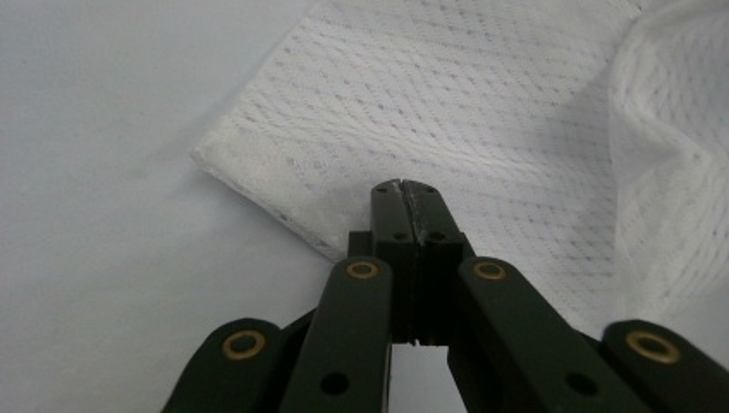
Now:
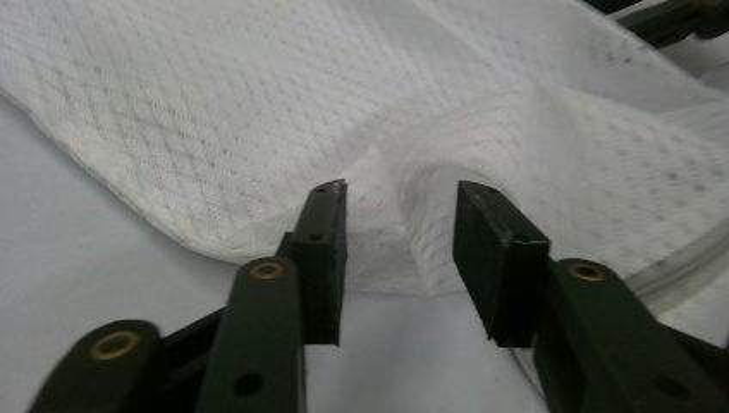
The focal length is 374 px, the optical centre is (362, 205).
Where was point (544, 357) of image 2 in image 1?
on the gripper
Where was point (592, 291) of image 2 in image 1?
on the gripper
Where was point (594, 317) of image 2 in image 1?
on the gripper
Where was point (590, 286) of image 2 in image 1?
on the gripper
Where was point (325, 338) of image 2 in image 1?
on the gripper
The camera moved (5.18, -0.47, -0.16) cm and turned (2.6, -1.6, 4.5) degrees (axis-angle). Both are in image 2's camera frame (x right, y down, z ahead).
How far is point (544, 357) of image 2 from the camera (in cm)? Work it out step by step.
Same point in image 1: it moves with the camera, so can't triangulate
Depth ~ 7.1 cm
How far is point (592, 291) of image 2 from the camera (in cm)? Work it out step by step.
Same point in image 1: it moves with the camera, so can't triangulate
Depth ~ 6.5 cm
